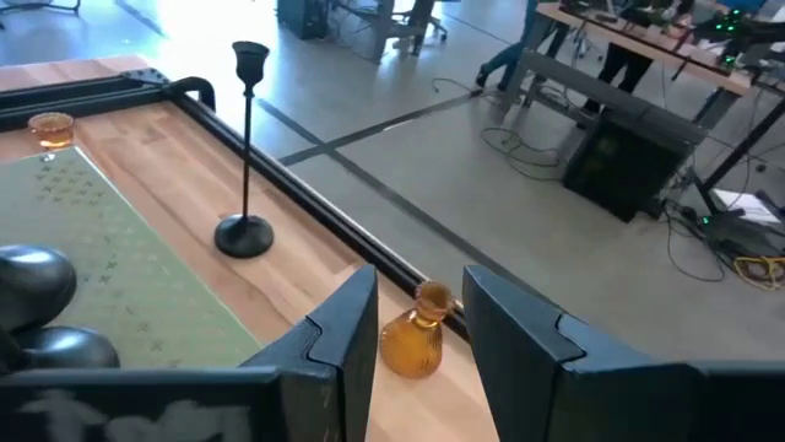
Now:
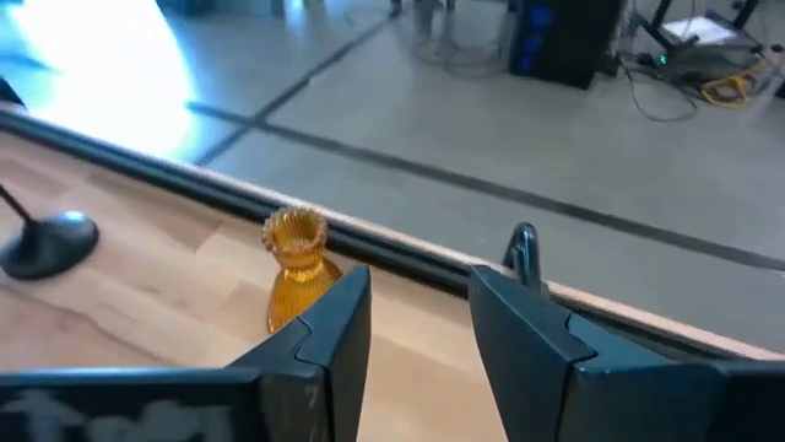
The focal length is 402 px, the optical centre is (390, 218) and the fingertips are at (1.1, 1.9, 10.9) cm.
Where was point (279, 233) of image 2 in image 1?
[424, 293]
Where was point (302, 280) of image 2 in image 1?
[424, 326]
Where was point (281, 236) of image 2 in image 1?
[425, 295]
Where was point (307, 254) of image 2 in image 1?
[435, 313]
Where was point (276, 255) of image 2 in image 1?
[417, 304]
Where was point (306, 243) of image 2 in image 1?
[437, 307]
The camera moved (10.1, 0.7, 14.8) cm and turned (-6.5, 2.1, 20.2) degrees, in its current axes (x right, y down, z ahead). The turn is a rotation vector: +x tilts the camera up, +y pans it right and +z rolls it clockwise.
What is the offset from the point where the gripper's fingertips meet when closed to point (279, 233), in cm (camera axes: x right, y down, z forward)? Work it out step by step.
Match in image 1: (424, 293)
Lens distortion: small
Without the rotation = (424, 293) rotated by (6.5, -2.1, -20.2) degrees = (425, 234)
Shift in x = 425 - 279 = 146 px
Pixels from centre = 425 - 390 = 35 px
Depth = (focal length × move right - pixels from centre × move ahead) / shift = (402 × 10.1 - 35 × 14.8) / 146 = (4060.2 - 518) / 146 = 3542.2 / 146 = 24.3 cm
Right of the camera = (x - centre x) × depth / focal length = (279 - 390) × 24.3 / 402 = -6.7 cm
Down from the camera = (y - centre y) × depth / focal length = (233 - 218) × 24.3 / 402 = 0.9 cm
From the fingertips = (right, down, depth) - fingertips = (-6.7, 0.9, 24.3) - (1.1, 1.9, 10.9) = (-7.8, -1.0, 13.4) cm
Would the fingertips close on that exact spot? no
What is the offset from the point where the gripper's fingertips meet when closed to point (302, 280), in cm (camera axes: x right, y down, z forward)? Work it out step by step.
Match in image 1: (424, 326)
Lens distortion: small
Without the rotation = (424, 326) rotated by (6.5, -2.1, -20.2) degrees = (435, 264)
Shift in x = 435 - 302 = 133 px
Pixels from centre = 435 - 390 = 45 px
Depth = (focal length × move right - pixels from centre × move ahead) / shift = (402 × 10.1 - 45 × 14.8) / 133 = (4060.2 - 666) / 133 = 3394.2 / 133 = 25.5 cm
Right of the camera = (x - centre x) × depth / focal length = (302 - 390) × 25.5 / 402 = -5.6 cm
Down from the camera = (y - centre y) × depth / focal length = (280 - 218) × 25.5 / 402 = 3.9 cm
From the fingertips = (right, down, depth) - fingertips = (-5.6, 3.9, 25.5) - (1.1, 1.9, 10.9) = (-6.7, 2.0, 14.6) cm
Would the fingertips close on that exact spot? no
